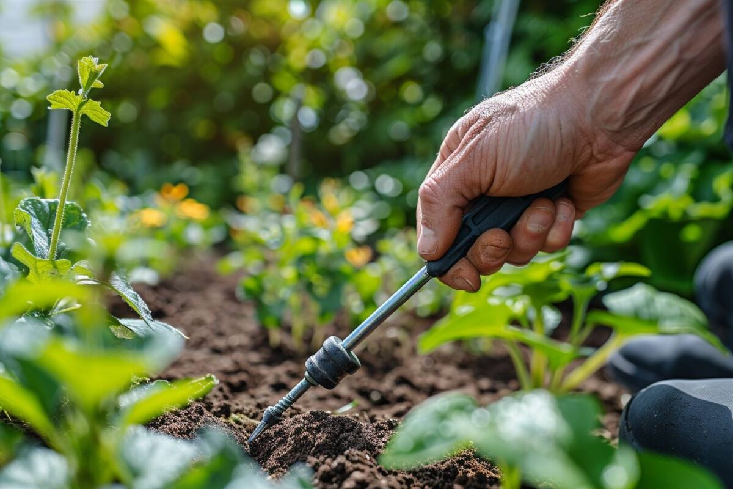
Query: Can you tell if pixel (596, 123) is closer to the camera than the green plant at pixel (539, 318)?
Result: Yes
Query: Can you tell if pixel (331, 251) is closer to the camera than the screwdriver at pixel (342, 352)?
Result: No
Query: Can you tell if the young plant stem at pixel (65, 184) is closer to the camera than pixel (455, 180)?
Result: Yes
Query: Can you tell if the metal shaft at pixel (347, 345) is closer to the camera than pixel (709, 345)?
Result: Yes
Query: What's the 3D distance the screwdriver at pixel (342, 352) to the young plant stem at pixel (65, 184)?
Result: About 16.8 cm
